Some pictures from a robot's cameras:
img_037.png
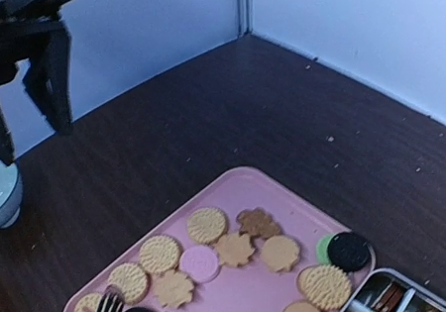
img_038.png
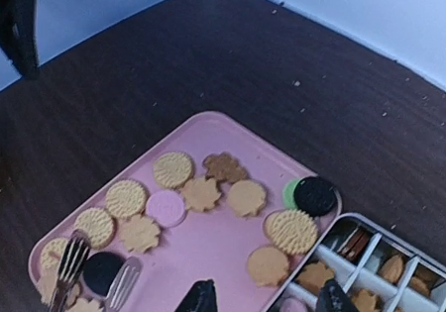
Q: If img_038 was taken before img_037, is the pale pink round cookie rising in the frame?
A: no
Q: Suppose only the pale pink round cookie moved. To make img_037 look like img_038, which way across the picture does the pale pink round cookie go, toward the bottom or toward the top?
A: toward the top
